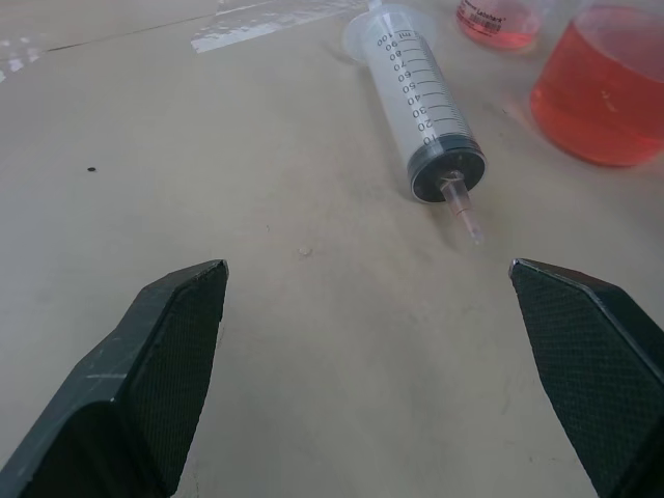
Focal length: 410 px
How do the point at (449, 344) and the point at (328, 40) compare, which is closer to the camera?
the point at (449, 344)

Compute the norm of the vector from the point at (379, 289) to the point at (407, 351).
3 cm

What's the distance from my viewpoint to the point at (610, 473)?
6 cm

What depth would a depth sensor at the camera report for the point at (488, 17)?
27 cm

What's the depth of the point at (407, 351) in this frame?
15 cm

What's the camera's distance to the point at (337, 416)?
13 cm

